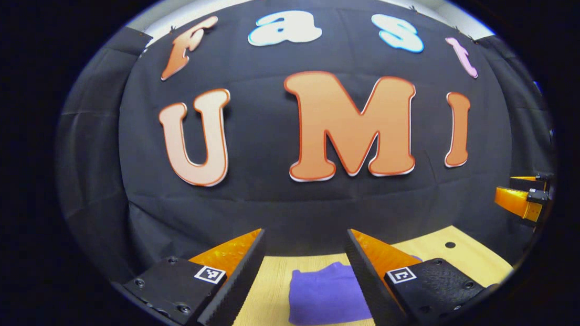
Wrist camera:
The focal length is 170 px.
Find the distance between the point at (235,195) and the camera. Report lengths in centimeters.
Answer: The point at (235,195) sits about 30 cm away.
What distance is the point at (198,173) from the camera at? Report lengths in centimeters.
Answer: Its depth is about 29 cm.
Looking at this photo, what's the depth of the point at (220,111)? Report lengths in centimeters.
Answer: I'd estimate 27 cm.
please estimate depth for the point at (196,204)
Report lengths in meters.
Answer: I'd estimate 0.30 m.
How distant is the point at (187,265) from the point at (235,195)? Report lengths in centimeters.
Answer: Straight line: 24 cm.
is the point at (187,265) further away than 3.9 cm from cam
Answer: yep
